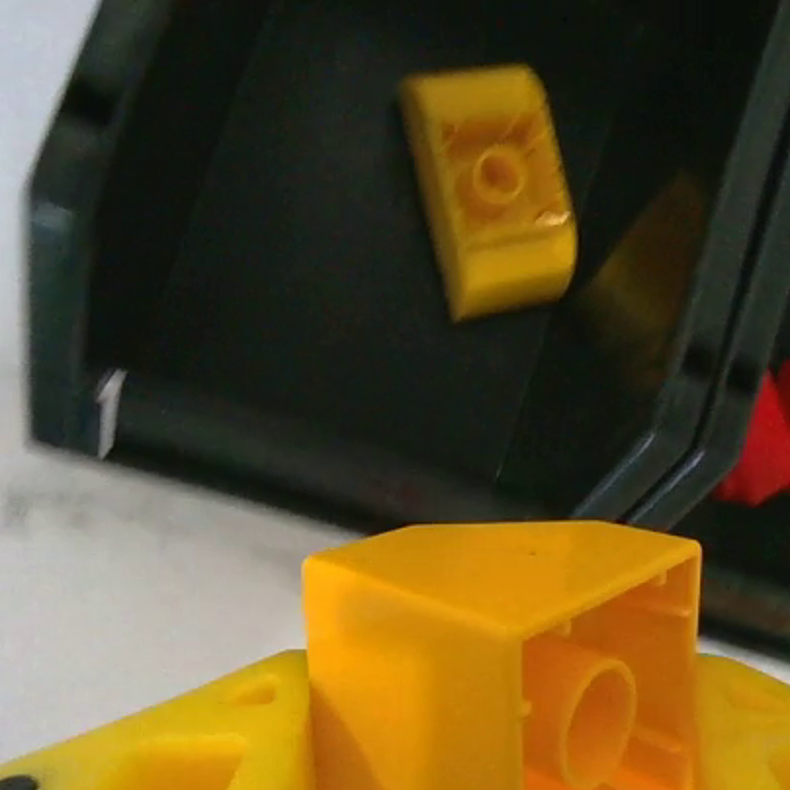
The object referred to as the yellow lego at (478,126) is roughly 61 millimetres long.
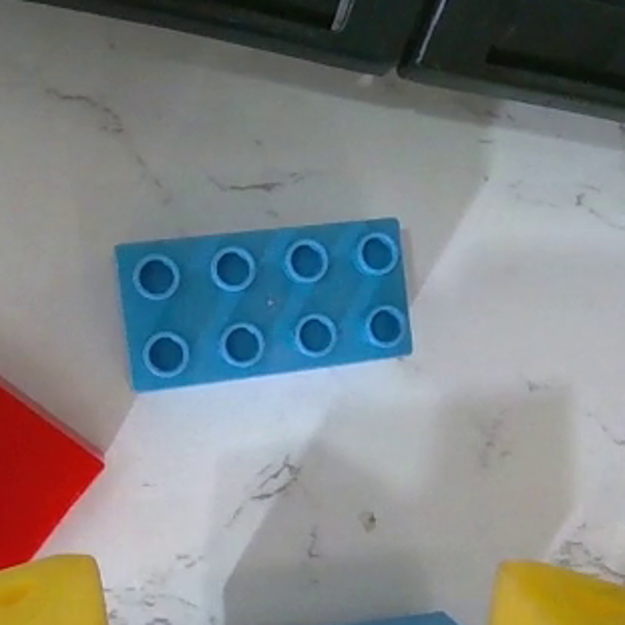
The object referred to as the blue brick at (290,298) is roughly 62 millimetres long.
